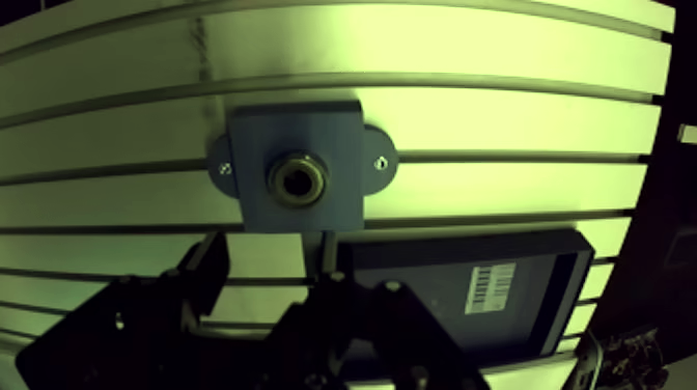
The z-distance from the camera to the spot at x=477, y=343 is 13.0 inches.
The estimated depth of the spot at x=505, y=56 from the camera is 8.5 inches.
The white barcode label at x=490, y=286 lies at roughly 11.7 inches from the camera.
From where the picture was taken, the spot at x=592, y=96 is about 9.0 inches away.
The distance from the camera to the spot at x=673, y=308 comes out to 70.3 inches.
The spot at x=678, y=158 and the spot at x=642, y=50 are 66.8 inches apart.
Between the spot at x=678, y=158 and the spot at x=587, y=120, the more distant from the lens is the spot at x=678, y=158.
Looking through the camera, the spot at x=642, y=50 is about 8.2 inches away.
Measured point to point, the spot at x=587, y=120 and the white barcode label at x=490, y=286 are 5.8 inches apart.
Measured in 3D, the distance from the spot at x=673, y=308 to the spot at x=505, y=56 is 102.9 inches.
